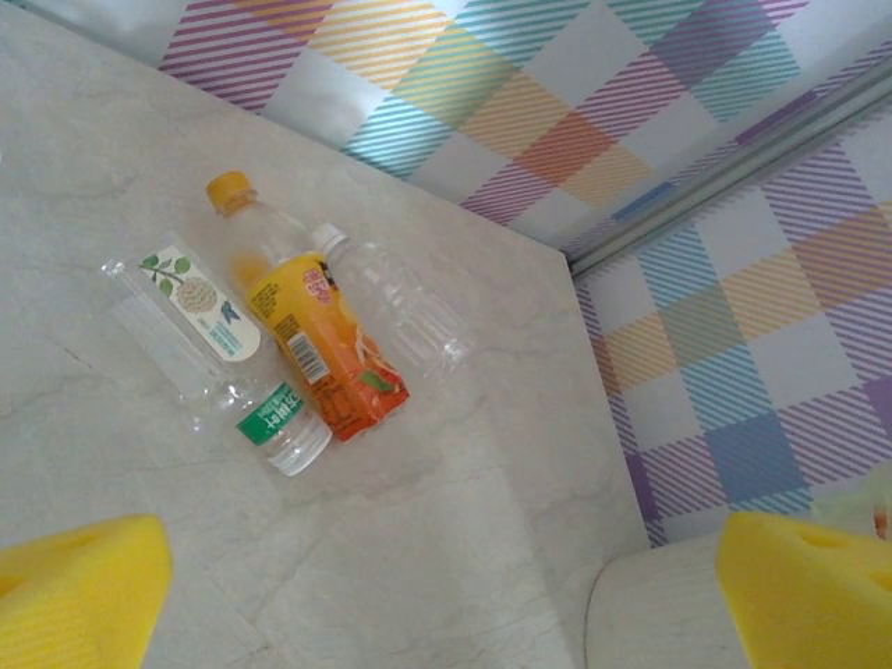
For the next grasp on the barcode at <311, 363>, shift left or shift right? left
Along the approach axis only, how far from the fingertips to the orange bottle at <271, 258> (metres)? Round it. 0.29
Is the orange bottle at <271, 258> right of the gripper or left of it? left
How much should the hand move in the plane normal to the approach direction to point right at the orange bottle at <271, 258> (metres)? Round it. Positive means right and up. (-0.11, -0.04)
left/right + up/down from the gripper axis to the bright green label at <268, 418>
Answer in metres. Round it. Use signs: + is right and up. (-0.10, -0.11)
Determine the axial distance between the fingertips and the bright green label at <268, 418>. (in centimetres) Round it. 20
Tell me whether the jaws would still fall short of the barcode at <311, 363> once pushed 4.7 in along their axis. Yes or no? Yes
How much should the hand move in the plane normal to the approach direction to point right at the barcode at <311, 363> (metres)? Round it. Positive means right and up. (-0.09, -0.11)
